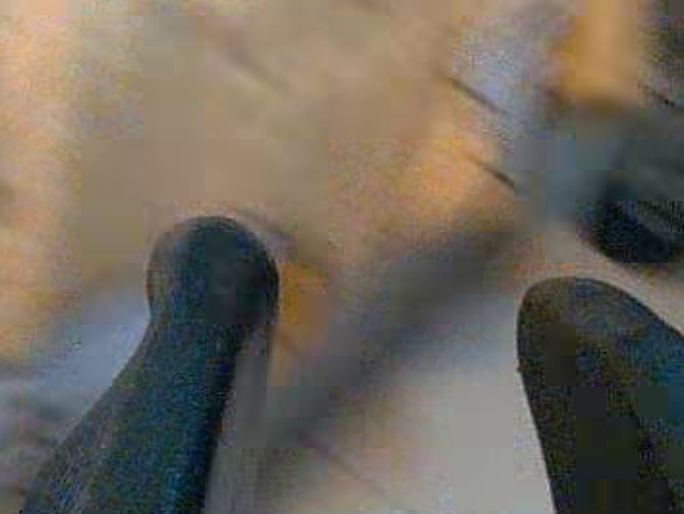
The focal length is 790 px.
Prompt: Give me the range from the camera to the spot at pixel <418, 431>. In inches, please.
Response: approx. 31.7 in

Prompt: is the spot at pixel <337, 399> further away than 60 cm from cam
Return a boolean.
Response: true

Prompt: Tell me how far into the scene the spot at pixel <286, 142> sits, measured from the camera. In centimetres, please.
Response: approx. 46.5 cm

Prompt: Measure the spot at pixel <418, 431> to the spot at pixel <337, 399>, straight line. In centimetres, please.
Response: approx. 8.9 cm

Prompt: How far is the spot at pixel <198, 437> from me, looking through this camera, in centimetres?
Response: approx. 6.5 cm

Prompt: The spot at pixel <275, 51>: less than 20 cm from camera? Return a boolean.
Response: false

